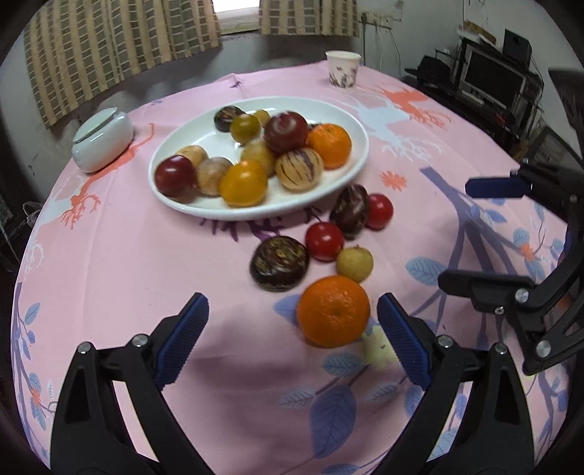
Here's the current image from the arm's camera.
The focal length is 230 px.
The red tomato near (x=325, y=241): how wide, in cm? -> 2.9 cm
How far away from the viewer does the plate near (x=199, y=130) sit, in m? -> 0.285 m
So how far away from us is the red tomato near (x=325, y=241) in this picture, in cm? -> 15.8 cm
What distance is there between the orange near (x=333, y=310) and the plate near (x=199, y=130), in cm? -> 29.9 cm
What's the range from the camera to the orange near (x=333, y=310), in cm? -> 11.8 cm
